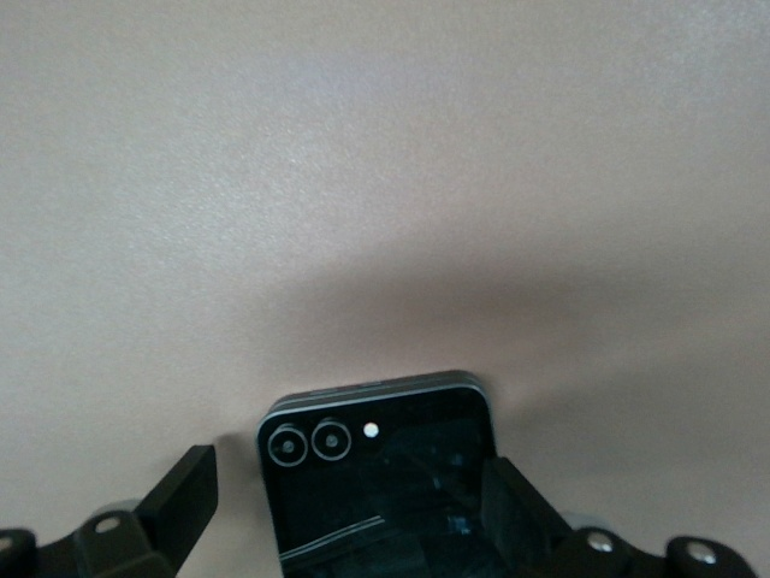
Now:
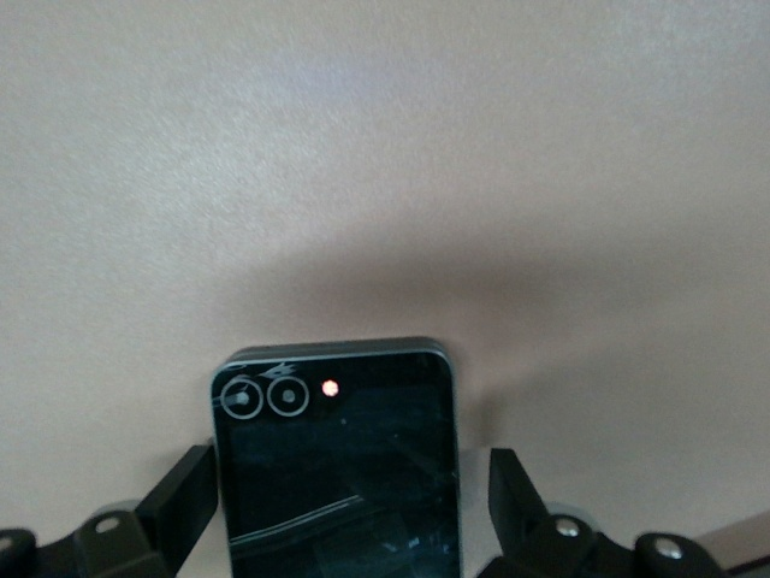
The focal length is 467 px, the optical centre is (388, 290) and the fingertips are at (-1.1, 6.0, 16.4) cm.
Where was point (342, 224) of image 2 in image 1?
[364, 243]
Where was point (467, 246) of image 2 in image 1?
[493, 266]
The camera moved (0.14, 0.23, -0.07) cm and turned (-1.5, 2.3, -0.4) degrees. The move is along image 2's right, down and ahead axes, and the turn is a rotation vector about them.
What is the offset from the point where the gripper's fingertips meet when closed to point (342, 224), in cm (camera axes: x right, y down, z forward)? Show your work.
Match in image 1: (364, 243)
Lens distortion: small
With the camera's turn undone = (364, 243) rotated by (1.5, -2.3, 0.4) degrees = (345, 230)
Parallax in y = 230 - 224 = 6 px, too small to triangulate
Depth by eye ≈ 14.5 cm
Right of the camera = (x - centre x) × depth / focal length = (342 - 388) × 14.5 / 467 = -1.4 cm
Down from the camera = (y - centre y) × depth / focal length = (224 - 290) × 14.5 / 467 = -2.0 cm
From the fingertips = (right, down, depth) - fingertips = (-1.4, -2.0, 14.5) - (-1.1, 6.0, 16.4) = (-0.3, -8.0, -1.9) cm
Would closing now pinch that exact spot? no
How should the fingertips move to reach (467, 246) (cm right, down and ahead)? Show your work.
Match in image 1: (493, 266)
Lens distortion: small
With the camera's turn undone = (493, 266) rotated by (1.5, -2.3, 0.4) degrees = (474, 255)
Parallax in y = 255 - 246 = 9 px, too small to triangulate
Depth by eye ≈ 14.7 cm
Right of the camera = (x - centre x) × depth / focal length = (467 - 388) × 14.7 / 467 = 2.5 cm
Down from the camera = (y - centre y) × depth / focal length = (246 - 290) × 14.7 / 467 = -1.4 cm
From the fingertips = (right, down, depth) - fingertips = (2.5, -1.4, 14.7) - (-1.1, 6.0, 16.4) = (3.6, -7.4, -1.7) cm
Would closing now pinch that exact spot? no
